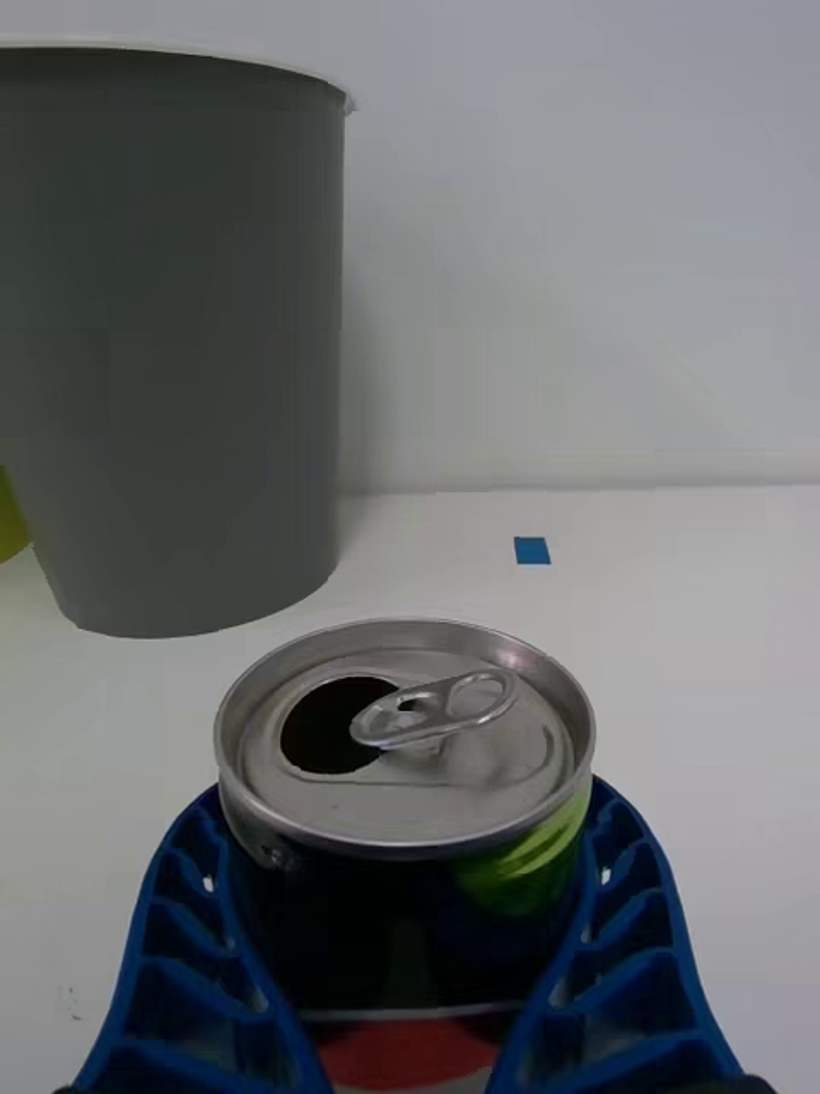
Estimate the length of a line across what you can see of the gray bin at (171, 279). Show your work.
Real size ≈ 22.6 cm
Opposite edges: (172, 55), (172, 635)
Size in pixels = 635 - 55 = 580 px
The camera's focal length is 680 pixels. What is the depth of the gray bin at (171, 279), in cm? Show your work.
Distance = focal length × real size / size in pixels = 680 × 22.6 / 580 = 26.5 cm
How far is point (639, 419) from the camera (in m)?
0.461
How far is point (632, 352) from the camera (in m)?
0.442
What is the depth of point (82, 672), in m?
0.292
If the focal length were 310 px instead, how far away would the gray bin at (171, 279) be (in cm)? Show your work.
Distance = focal length × real size / size in pixels = 310 × 22.6 / 580 = 12.1 cm
